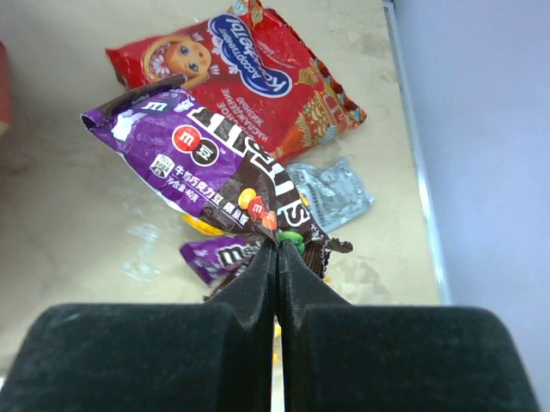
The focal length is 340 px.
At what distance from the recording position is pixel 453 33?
45.4 centimetres

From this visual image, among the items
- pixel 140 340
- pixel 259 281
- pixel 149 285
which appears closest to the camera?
pixel 140 340

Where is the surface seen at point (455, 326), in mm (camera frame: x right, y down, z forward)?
(17, 11, 33)

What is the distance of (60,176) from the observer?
1.123ft

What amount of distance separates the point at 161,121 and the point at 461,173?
1.365 ft

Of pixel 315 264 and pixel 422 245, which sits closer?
pixel 315 264

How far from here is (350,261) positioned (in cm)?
40.3

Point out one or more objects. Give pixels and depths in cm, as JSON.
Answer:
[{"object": "red cookie bag", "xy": [258, 77], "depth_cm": 35.6}, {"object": "pale blue wrapper", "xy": [331, 193], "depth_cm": 40.1}, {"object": "purple candy packet", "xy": [198, 150], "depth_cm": 14.7}, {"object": "small purple pack", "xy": [216, 253], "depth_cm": 32.2}]

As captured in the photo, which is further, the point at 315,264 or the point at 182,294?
the point at 182,294

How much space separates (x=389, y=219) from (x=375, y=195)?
3.5 centimetres

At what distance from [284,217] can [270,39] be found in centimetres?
32.8

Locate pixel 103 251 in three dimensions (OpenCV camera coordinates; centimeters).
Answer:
(-17.8, 4.1, 33.6)

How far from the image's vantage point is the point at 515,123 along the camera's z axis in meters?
0.372

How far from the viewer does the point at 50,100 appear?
358mm

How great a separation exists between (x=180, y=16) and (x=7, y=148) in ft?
0.829

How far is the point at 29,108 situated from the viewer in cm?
35.1

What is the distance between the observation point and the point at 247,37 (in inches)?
14.96

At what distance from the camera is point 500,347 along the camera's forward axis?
32 mm
